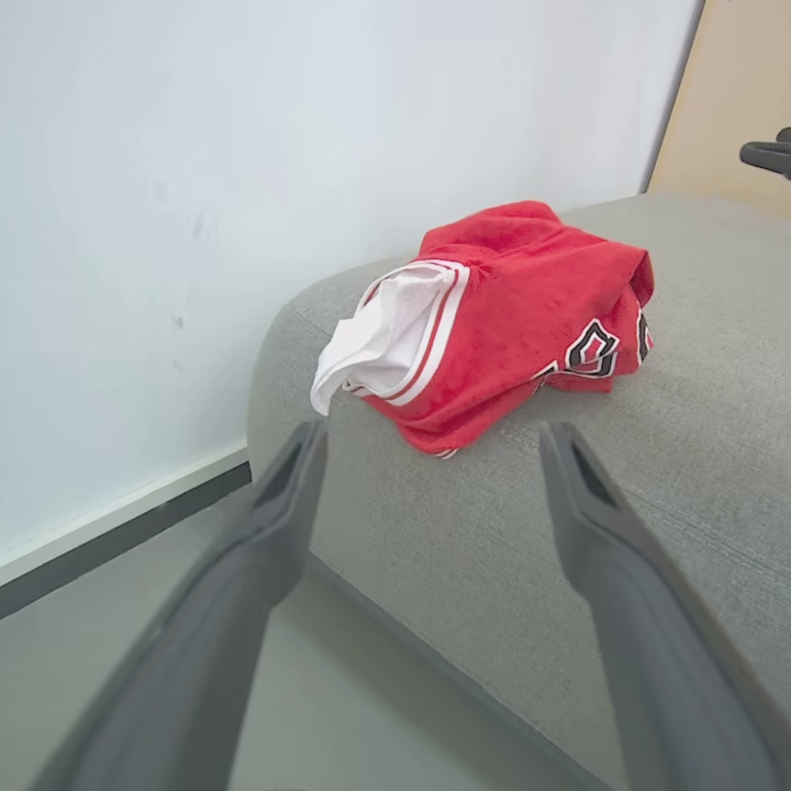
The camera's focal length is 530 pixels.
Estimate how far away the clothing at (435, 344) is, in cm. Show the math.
Real size ≈ 24.0 cm
Endpoints: (311, 395), (648, 258)
Size in pixels = sqrt((648 - 311)^2 + (395 - 258)^2) = 364 px
Depth = focal length * real size / size in pixels = 530 * 24.0 / 364 = 34.9 cm
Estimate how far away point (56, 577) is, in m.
0.529
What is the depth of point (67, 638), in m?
0.494
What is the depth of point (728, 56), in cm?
117.8
